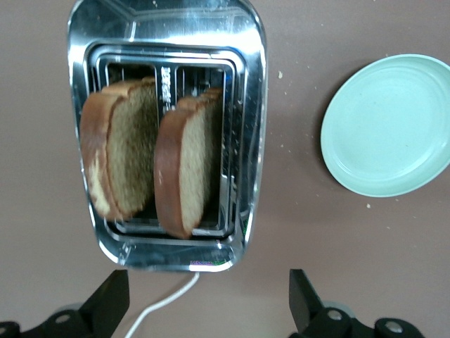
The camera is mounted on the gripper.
Operator: In the wrist-mounted camera's picture, how far above or below the tool's aim does the slice at <119, 116> appear?
Robot: 9.8 centimetres up
Operator: In this wrist-cam shot, is the round mint-green plate at <384, 136> right of the fingers? Return a boolean.
Robot: True
Operator: whats the distance to the shiny chrome two-slot toaster at <197, 45> from the gripper fingers
Robot: 15.6 centimetres
Operator: Should the jaws be shifted right to match up with the slice at <119, 116>? Return a boolean.
Robot: False
